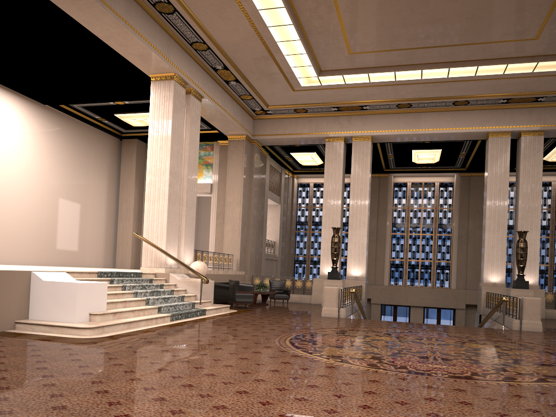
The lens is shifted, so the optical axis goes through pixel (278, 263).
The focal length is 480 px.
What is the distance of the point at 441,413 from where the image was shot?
13.4ft

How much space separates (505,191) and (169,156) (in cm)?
1141

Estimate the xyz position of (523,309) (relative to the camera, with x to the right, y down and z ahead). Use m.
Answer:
(5.92, 1.11, 11.55)

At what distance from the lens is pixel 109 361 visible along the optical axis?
222 inches

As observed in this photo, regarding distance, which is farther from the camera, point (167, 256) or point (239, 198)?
point (239, 198)

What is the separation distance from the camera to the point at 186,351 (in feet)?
21.4

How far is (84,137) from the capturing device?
18.0m

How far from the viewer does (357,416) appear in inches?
153

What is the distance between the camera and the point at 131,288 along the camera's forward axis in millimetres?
10685

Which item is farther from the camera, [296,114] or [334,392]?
[296,114]

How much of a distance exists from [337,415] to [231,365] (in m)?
2.08

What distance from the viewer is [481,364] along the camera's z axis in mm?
6656

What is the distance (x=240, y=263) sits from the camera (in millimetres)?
18506

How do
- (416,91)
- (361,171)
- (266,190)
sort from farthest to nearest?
1. (266,190)
2. (361,171)
3. (416,91)

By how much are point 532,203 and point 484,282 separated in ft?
10.2

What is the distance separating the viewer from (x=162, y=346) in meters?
6.88

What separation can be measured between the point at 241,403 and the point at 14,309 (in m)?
5.42

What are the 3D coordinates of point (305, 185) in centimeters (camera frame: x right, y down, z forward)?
(152, -421, 2602)

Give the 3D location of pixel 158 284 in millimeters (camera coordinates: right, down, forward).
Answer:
(-2947, 513, 11774)

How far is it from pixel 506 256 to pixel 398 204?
5778 mm

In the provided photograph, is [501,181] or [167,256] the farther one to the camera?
[501,181]

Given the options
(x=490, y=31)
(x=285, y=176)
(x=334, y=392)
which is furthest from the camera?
(x=285, y=176)

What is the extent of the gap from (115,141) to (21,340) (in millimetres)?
14708
